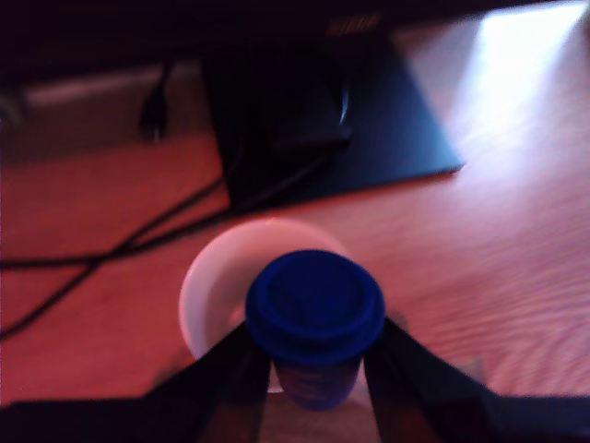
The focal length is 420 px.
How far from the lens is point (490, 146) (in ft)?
1.104

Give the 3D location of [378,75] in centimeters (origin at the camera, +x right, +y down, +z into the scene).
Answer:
(7.4, -12.9, 37.1)

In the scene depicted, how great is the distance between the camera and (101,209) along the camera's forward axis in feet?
1.004

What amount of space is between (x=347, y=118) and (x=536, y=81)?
0.181 meters

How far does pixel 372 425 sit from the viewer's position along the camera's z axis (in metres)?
0.231

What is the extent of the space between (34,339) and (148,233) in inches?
3.66

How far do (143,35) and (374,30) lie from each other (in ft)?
0.419

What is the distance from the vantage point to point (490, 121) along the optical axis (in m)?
0.351

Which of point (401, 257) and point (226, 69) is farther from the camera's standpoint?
point (226, 69)

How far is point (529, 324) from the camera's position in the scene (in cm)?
26.0

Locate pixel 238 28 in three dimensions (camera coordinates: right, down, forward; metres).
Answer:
(-0.029, -0.101, 0.219)

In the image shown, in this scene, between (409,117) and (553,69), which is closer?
(409,117)

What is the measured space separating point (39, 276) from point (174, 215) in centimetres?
9.5

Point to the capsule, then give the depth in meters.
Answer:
(314, 305), 0.092 meters

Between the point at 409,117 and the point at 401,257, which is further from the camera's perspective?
the point at 409,117

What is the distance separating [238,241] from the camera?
212 millimetres

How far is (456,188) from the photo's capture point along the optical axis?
0.315m

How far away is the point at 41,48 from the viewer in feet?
0.665
